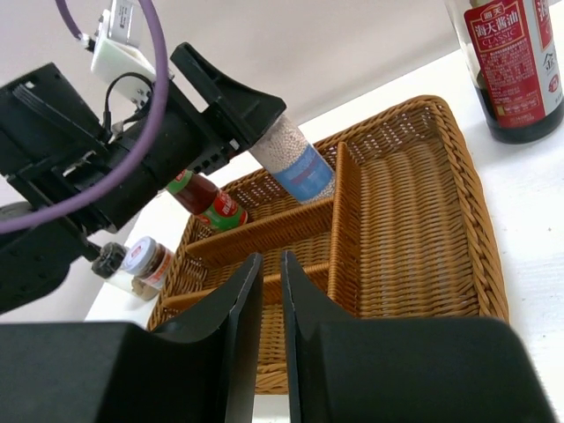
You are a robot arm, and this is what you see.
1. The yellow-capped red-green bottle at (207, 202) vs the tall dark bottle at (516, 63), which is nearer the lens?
the tall dark bottle
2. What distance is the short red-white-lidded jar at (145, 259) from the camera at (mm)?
501mm
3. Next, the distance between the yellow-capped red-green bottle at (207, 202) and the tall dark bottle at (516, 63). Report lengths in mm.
363mm
